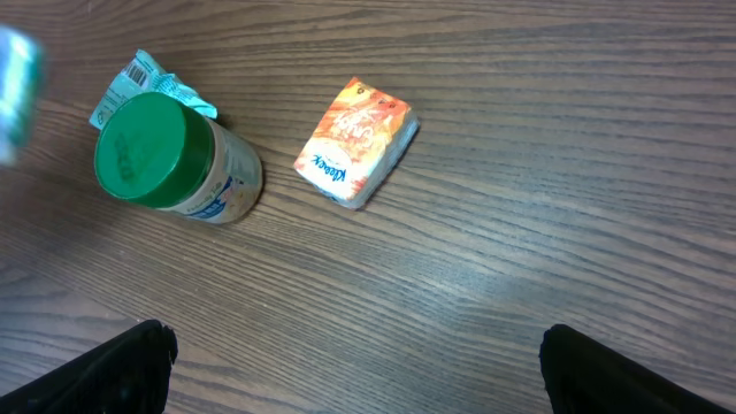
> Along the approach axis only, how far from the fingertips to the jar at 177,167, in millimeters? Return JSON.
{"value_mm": 123}
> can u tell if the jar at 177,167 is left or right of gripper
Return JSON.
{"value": "left"}
